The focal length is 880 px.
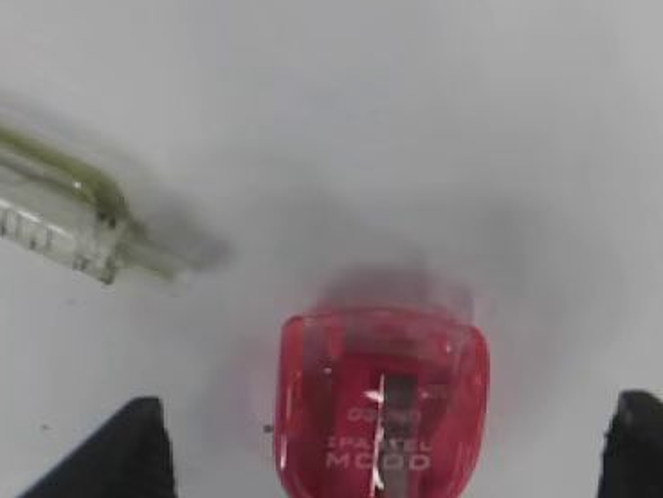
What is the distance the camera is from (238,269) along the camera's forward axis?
0.529 feet

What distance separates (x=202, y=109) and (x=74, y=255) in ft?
0.105

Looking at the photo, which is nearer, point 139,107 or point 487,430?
point 139,107

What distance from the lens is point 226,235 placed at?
0.522 feet

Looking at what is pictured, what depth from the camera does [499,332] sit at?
16.6 centimetres

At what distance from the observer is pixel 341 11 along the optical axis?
0.483ft

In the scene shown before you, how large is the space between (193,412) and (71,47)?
0.228 ft

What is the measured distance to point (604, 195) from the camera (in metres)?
0.158

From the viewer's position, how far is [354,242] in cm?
16.0

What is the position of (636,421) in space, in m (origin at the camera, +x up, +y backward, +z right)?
(-0.021, -0.104, 0.037)

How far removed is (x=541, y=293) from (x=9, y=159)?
0.096m

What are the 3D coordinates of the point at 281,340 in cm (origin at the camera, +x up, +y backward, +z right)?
(-1.6, -15.6, -0.9)

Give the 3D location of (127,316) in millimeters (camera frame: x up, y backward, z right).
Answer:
(-12, -164, -37)

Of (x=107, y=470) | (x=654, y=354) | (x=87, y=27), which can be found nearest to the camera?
(x=107, y=470)

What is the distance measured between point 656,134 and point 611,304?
3.3cm

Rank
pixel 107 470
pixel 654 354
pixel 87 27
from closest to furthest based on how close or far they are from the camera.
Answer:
pixel 107 470
pixel 87 27
pixel 654 354

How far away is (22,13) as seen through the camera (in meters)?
0.147

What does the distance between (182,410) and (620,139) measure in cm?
9.5

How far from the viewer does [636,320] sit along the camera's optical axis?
166 mm

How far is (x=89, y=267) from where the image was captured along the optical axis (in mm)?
151

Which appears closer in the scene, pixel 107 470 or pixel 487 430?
pixel 107 470
